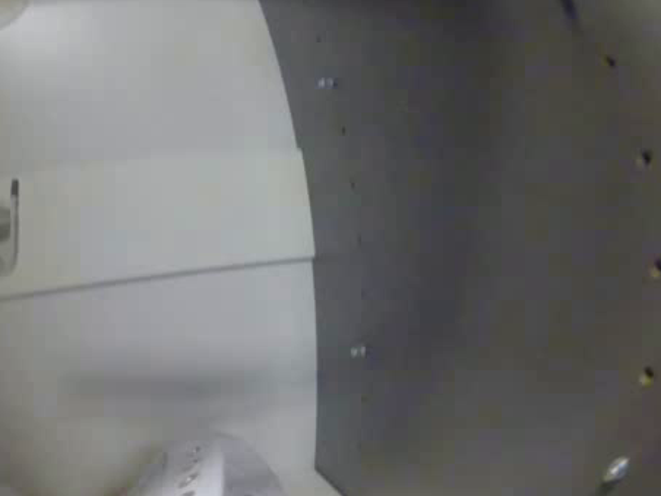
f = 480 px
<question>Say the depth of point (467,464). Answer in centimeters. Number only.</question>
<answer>16.4</answer>
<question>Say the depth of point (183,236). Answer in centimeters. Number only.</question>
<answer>24.7</answer>
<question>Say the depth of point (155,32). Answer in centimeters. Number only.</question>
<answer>24.6</answer>
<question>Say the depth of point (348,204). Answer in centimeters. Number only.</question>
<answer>24.0</answer>
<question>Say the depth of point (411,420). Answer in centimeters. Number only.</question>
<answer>19.9</answer>
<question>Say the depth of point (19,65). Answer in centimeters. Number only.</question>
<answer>20.8</answer>
